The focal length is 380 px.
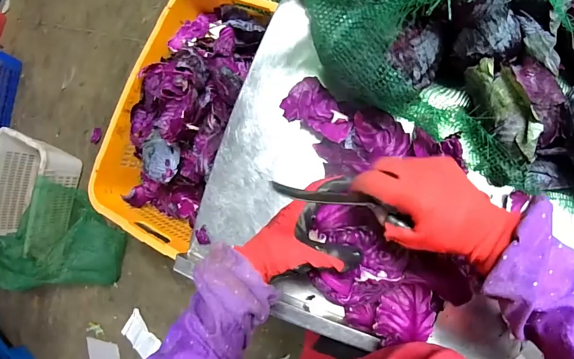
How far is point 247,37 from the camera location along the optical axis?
2.662 feet

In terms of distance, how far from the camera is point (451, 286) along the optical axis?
38.9cm

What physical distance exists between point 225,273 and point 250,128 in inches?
9.25

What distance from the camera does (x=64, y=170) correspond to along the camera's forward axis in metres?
1.301

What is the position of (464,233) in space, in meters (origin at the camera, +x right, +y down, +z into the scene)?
(0.142, 0.042, 0.281)

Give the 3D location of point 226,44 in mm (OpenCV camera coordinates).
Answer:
(-147, -310, 830)

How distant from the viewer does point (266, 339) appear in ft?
4.082

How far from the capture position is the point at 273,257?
38.1 cm

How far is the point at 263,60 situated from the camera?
534mm

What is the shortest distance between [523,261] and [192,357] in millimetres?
312

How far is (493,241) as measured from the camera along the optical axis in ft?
0.925

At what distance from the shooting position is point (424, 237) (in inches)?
11.33

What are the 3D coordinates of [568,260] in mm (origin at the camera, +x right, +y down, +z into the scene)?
(231, 63, 247)

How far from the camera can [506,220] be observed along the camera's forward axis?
28.9cm
